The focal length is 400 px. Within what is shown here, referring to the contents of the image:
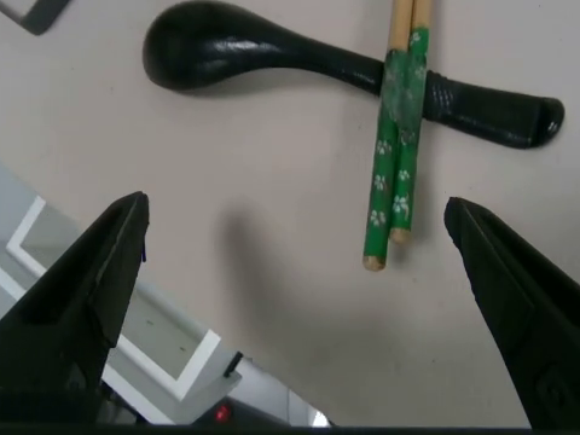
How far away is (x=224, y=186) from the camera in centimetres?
18.2

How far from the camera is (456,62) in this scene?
0.181 metres

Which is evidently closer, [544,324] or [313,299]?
[544,324]

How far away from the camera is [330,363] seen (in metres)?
0.160

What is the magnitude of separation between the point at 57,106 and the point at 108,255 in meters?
0.154

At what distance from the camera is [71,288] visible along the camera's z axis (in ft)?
0.277

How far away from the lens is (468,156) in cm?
17.1

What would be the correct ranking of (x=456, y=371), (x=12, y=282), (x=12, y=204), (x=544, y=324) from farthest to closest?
1. (x=12, y=204)
2. (x=12, y=282)
3. (x=456, y=371)
4. (x=544, y=324)

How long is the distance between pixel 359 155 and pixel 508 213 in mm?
64

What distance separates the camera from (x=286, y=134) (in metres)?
0.183

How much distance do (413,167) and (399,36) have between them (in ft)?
0.184

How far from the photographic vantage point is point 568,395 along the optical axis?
77 mm

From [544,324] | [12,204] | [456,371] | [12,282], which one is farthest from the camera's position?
[12,204]

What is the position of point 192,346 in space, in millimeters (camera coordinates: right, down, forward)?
(-140, 185, 559)

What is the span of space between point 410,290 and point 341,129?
2.99 inches

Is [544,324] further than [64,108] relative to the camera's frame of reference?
No

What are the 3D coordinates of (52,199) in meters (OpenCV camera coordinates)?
(-0.121, -0.009, 0.194)

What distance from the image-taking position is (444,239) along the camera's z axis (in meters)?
0.165

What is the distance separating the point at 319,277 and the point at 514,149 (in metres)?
0.097

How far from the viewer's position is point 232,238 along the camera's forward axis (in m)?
0.176

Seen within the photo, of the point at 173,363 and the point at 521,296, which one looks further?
the point at 173,363

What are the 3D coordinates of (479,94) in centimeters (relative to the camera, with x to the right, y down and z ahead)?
(7.6, -5.0, 16.3)

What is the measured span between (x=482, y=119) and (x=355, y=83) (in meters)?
0.053
